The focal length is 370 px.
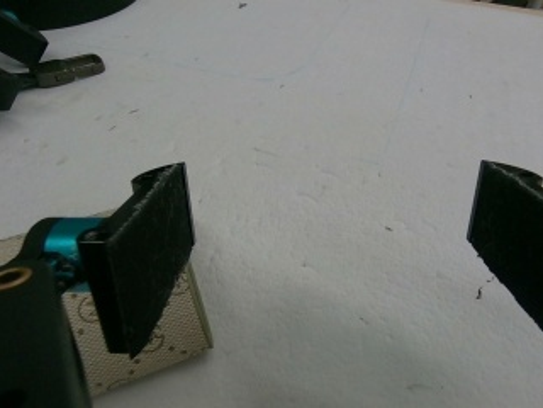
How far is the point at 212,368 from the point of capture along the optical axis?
0.12 m

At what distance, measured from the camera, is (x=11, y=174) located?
191 mm

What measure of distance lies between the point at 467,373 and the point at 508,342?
0.02 metres

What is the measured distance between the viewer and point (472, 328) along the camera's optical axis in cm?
12.5

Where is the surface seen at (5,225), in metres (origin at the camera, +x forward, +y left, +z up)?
(0.169, 0.114, -0.009)

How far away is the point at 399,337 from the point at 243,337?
5.4cm

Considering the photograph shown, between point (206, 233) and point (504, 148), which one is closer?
point (206, 233)

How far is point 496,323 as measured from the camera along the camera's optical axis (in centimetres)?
12.5

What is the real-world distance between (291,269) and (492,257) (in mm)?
74

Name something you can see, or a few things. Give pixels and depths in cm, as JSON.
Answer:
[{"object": "pouch", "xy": [189, 332], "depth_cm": 11.4}]

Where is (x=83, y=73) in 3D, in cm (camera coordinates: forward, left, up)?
(25.0, 12.2, 8.5)

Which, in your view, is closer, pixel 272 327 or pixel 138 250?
pixel 138 250

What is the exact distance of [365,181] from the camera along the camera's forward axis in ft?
0.58

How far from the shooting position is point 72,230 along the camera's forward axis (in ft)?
0.27

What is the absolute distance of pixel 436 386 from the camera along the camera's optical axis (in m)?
0.11

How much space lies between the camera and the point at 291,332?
0.13m

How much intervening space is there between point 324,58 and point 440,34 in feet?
0.34

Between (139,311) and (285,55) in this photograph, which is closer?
(139,311)
